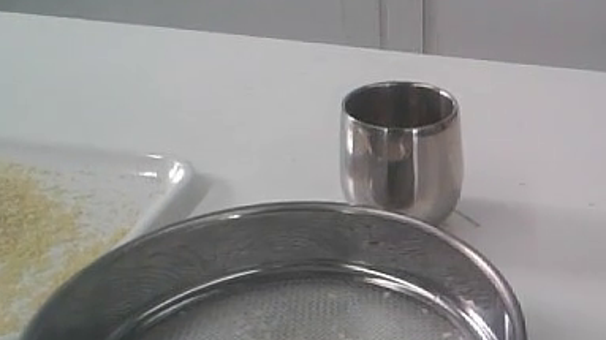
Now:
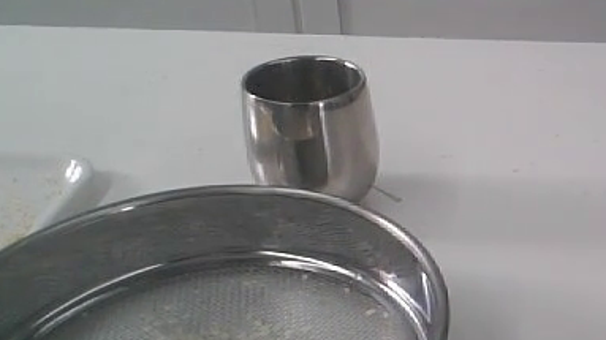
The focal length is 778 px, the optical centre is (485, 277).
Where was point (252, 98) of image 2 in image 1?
[351, 120]
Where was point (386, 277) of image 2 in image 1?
[465, 303]
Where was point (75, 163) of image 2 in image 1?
[178, 165]
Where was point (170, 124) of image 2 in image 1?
[265, 132]
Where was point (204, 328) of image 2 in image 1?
[291, 336]
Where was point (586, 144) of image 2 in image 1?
out of view
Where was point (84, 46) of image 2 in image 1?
[188, 49]
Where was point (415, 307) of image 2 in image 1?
[490, 335]
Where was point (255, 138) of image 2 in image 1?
[349, 155]
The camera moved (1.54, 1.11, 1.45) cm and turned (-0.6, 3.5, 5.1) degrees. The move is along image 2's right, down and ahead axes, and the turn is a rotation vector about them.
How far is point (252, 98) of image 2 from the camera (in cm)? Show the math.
Match in image 1: (351, 120)
Lens distortion: small
Corrected for the turn = (351, 120) rotated by (0.6, -3.5, -5.1) degrees = (287, 124)
Disparity in x = 287 - 252 = 35 px
Pixels from centre = 287 - 485 = -198 px
Depth = (focal length × move right - pixels from centre × move ahead) / disparity = (778 × 1.54 - (-198) × 1.45) / 35 = (1198.12 - (-287.1)) / 35 = 1485.22 / 35 = 42.4 cm
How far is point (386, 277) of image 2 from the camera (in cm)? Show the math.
Match in image 1: (465, 303)
Lens distortion: small
Corrected for the turn = (465, 303) rotated by (0.6, -3.5, -5.1) degrees = (419, 299)
Disparity in x = 419 - 386 = 33 px
Pixels from centre = 419 - 485 = -66 px
Depth = (focal length × move right - pixels from centre × move ahead) / disparity = (778 × 1.54 - (-66) × 1.45) / 33 = (1198.12 - (-95.7)) / 33 = 1293.82 / 33 = 39.2 cm
